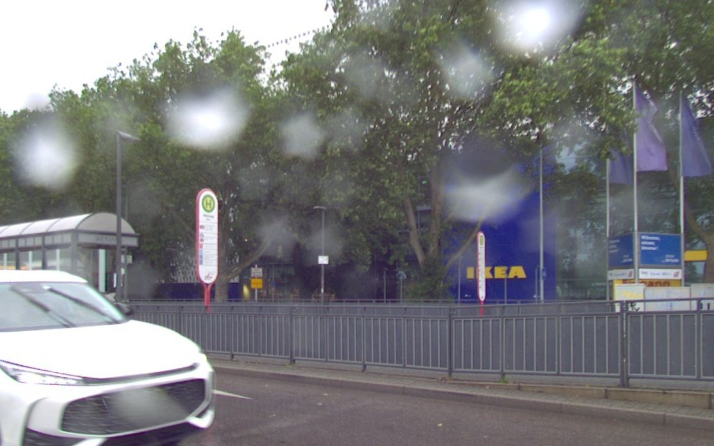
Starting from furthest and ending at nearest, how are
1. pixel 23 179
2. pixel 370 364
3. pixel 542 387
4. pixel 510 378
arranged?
pixel 23 179, pixel 370 364, pixel 510 378, pixel 542 387

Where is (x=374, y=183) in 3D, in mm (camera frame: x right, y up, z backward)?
(950, 2221, -38233)

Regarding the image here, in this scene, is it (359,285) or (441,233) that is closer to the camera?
(441,233)

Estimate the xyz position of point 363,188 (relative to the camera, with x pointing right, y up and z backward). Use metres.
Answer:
(0.28, 1.61, -32.01)

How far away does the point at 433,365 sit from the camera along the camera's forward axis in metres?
8.74

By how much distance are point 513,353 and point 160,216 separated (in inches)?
1855

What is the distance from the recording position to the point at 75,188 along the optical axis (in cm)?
4150

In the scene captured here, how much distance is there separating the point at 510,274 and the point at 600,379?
175ft

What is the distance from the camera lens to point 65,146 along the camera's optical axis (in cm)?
3857

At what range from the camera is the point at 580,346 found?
768cm

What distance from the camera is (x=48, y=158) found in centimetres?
4220

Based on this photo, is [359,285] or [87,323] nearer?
[87,323]

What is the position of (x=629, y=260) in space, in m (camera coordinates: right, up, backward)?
(12.62, -1.77, -31.14)

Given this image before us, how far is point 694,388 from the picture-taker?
22.9 ft

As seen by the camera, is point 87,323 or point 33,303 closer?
point 87,323

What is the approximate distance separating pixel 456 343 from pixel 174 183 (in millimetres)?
35622

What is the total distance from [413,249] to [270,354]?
2672cm

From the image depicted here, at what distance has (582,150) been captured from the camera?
93.5 ft

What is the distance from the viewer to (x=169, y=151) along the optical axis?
37392 mm

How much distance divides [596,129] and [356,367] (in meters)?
22.8

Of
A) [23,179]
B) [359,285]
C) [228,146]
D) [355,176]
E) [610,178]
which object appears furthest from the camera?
[359,285]

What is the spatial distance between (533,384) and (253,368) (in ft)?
14.4

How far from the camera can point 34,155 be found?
145 feet
